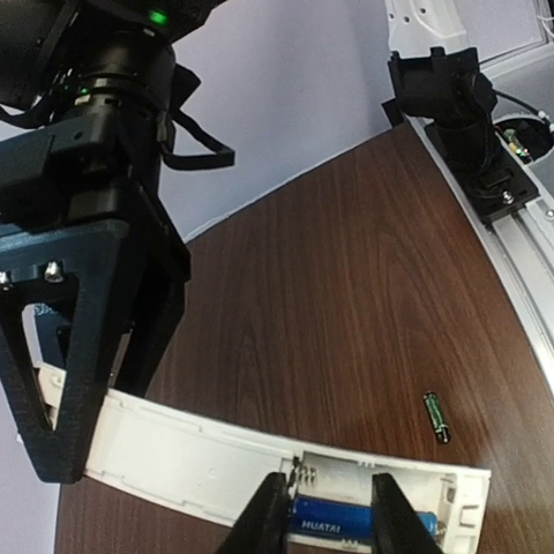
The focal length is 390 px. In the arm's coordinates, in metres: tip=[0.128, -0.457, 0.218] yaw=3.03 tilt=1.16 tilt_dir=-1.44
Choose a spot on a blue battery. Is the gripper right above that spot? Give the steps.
Blue battery: pixel (316, 518)
Where the gripper would land: (341, 493)
Offset right in the picture ≈ -0.005 m
Offset up in the picture ≈ -0.008 m
Picture right, in the arm's axes = (cos(yaw), sin(yaw)) = (cos(3.03), sin(3.03)) = (-0.994, 0.111)
Picture up, in the arm's axes = (-sin(yaw), cos(yaw)) = (-0.111, -0.994)
Move = offset right × picture right + offset up × picture up = -0.005 × (-0.994, 0.111) + (-0.008) × (-0.111, -0.994) = (0.006, 0.007) m
Target = tip + move = (0.128, -0.457) + (0.006, 0.007) = (0.134, -0.450) m
Length of the move = √(0.006² + 0.007²) = 0.009 m
Lined up (within 0.02 m)? 0.009 < 0.02, so yes
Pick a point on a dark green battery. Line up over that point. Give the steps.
Dark green battery: pixel (432, 403)
Where the gripper would land: (341, 493)
Offset right in the picture ≈ -0.016 m, after correcting for the viewing angle (in raw pixels, the point is right of the landing spot)
Offset up in the picture ≈ 0.094 m
Picture right, in the arm's axes = (cos(yaw), sin(yaw)) = (cos(3.03), sin(3.03)) = (-0.994, 0.111)
Picture up, in the arm's axes = (-sin(yaw), cos(yaw)) = (-0.111, -0.994)
Move = offset right × picture right + offset up × picture up = -0.016 × (-0.994, 0.111) + 0.094 × (-0.111, -0.994) = (0.005, -0.095) m
Target = tip + move = (0.128, -0.457) + (0.005, -0.095) = (0.133, -0.552) m
Length of the move = √(0.005² + (-0.095)²) = 0.095 m
Lined up to begin with (within 0.02 m)? 0.095 ≥ 0.02, so no
